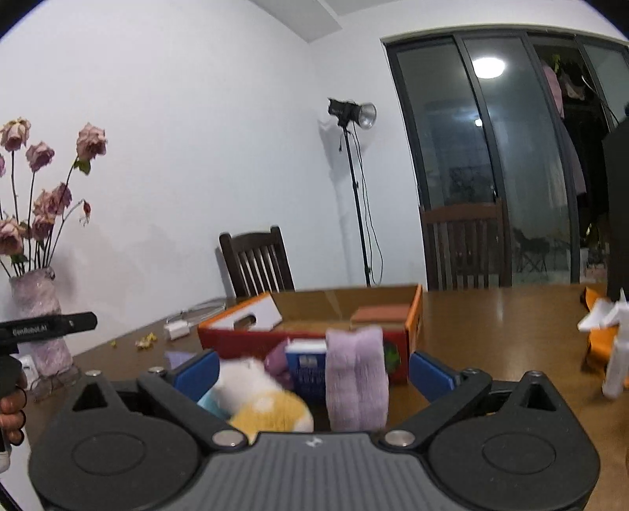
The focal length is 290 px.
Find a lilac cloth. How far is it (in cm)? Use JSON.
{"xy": [357, 382], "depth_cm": 24.2}
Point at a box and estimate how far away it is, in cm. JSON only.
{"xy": [298, 315], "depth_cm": 62.3}
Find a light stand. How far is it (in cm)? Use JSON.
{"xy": [363, 114], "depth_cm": 159.0}
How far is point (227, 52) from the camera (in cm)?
107.8
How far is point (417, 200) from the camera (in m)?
1.853
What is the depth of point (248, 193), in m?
1.260
